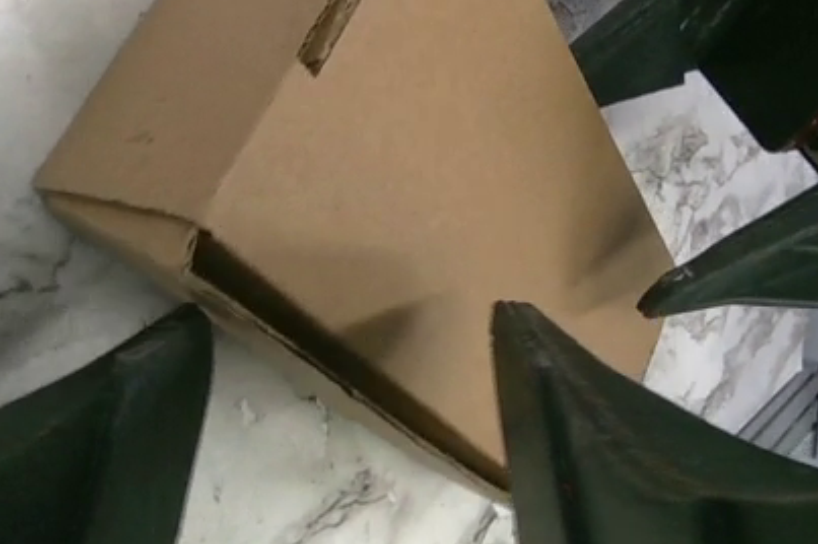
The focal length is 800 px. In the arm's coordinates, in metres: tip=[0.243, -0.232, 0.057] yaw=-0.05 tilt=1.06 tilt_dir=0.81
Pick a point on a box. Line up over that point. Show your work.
Box: at (344, 139)
Going straight down, the gripper lands at: (350, 320)
Gap right in the picture ≈ -0.009 m
Gap up in the picture ≈ 0.034 m
Picture right, in the arm's axes = (cos(yaw), sin(yaw)) = (cos(-0.05), sin(-0.05)) = (0.999, -0.050)
Picture up, in the arm's axes = (-sin(yaw), cos(yaw)) = (0.050, 0.999)
Move = gap right × picture right + gap up × picture up = -0.009 × (0.999, -0.050) + 0.034 × (0.050, 0.999) = (-0.007, 0.034) m
Goal = tip + move = (0.243, -0.232) + (-0.007, 0.034) = (0.236, -0.198) m
Length of the move = √((-0.007)² + 0.034²) = 0.035 m
Already lined up (within 0.02 m)? 0.035 ≥ 0.02, so no
